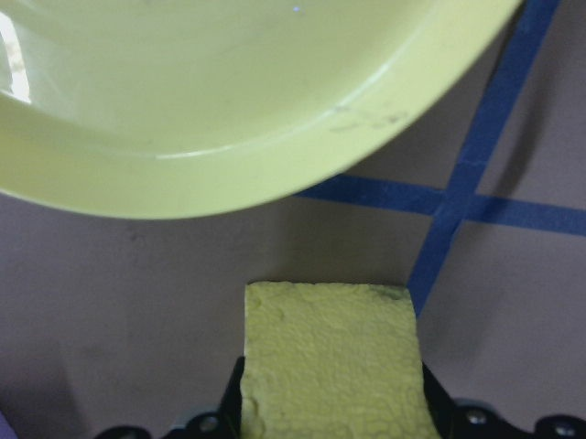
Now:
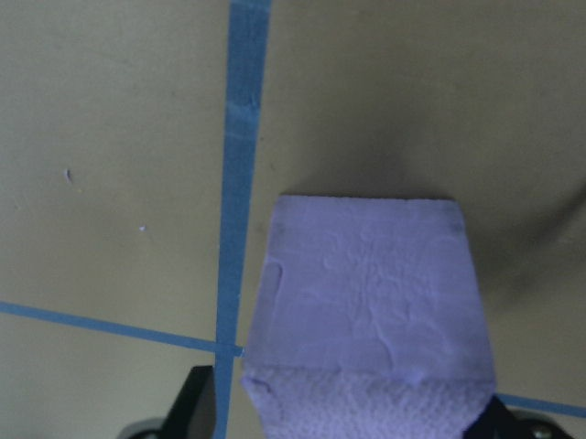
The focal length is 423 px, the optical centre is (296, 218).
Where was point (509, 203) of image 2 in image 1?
[25, 387]
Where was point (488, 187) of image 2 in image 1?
[1, 379]
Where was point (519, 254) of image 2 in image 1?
[63, 418]
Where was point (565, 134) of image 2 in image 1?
[22, 347]
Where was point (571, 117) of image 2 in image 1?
[16, 338]
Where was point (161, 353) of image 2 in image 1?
out of view
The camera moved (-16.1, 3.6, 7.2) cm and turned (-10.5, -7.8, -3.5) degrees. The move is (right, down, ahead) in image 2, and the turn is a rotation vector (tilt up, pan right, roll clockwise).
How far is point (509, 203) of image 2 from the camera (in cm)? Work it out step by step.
Match in image 1: (25, 387)
Lens distortion: small
Corrected for the turn = (25, 387) rotated by (10.5, 7.8, 3.5) degrees = (104, 281)
Shift in x = 104 - 509 = -405 px
Pixels from centre = 104 - 296 = -192 px
Depth = (focal length * move right - pixels from centre * move ahead) / shift = (423 * (-16.1) - (-192) * 7.2) / (-405) = (-6810.3 - (-1382.4)) / (-405) = -5427.9 / (-405) = 13.4 cm
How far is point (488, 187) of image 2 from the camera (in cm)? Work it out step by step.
Match in image 1: (1, 379)
Lens distortion: small
Corrected for the turn = (1, 379) rotated by (10.5, 7.8, 3.5) degrees = (84, 272)
Shift in x = 84 - 488 = -404 px
Pixels from centre = 84 - 296 = -212 px
Depth = (focal length * move right - pixels from centre * move ahead) / shift = (423 * (-16.1) - (-212) * 7.2) / (-404) = (-6810.3 - (-1526.4)) / (-404) = -5283.9 / (-404) = 13.1 cm
